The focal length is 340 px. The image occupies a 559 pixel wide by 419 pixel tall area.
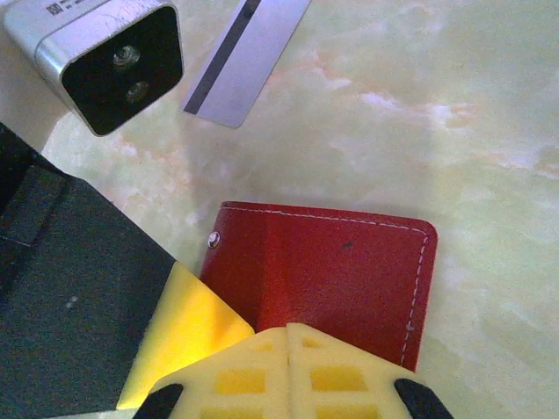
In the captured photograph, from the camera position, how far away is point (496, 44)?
11.3 cm

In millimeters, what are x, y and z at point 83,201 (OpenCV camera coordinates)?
(-48, -2, 83)

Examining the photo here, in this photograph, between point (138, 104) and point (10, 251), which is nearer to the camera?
point (10, 251)

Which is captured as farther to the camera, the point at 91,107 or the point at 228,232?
the point at 228,232

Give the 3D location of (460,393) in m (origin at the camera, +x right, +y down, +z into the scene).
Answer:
(0.048, 0.048, 0.088)

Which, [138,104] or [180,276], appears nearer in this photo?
[180,276]

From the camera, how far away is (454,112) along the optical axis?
0.370ft

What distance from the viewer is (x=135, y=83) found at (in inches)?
4.64

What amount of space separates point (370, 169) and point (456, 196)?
3.0 cm

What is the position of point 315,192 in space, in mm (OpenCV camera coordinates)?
(14, -6, 131)

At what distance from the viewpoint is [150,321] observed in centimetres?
8.1

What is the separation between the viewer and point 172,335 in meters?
0.082

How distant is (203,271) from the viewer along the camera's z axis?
13.3cm

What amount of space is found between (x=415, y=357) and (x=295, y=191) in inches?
2.87

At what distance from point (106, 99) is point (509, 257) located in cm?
13.1

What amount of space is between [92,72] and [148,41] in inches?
0.76

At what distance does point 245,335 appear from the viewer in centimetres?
10.1

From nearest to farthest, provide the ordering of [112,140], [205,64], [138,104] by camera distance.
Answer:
[138,104], [205,64], [112,140]

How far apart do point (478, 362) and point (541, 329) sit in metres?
0.017

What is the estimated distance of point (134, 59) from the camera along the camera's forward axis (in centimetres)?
10.8

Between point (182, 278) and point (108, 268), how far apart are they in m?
0.017

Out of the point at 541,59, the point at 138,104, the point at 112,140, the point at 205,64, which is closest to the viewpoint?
the point at 541,59

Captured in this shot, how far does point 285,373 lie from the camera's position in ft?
0.217
